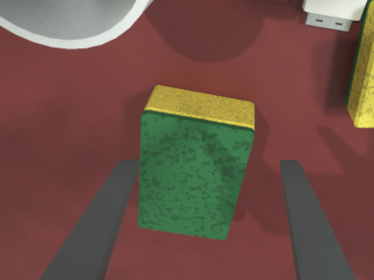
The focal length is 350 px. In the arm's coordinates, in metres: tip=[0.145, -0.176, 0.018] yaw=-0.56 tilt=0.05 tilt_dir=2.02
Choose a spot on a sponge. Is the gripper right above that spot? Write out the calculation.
Sponge: pixel (192, 161)
Spot straight below the gripper: (225, 56)
Gap right in the picture ≈ -0.020 m
Gap up in the picture ≈ -0.058 m
Picture right, in the arm's axes = (cos(yaw), sin(yaw)) = (cos(-0.56), sin(-0.56)) = (0.847, -0.531)
Picture up, in the arm's axes = (-sin(yaw), cos(yaw)) = (0.531, 0.847)
Move = gap right · picture right + gap up · picture up = -0.020 · (0.847, -0.531) + (-0.058) · (0.531, 0.847) = (-0.048, -0.039) m
Target = tip + move = (0.145, -0.176) + (-0.048, -0.039) = (0.097, -0.215) m
Length of the move = √((-0.048)² + (-0.039)²) = 0.062 m
Lined up (within 0.02 m)? 0.062 ≥ 0.02, so no
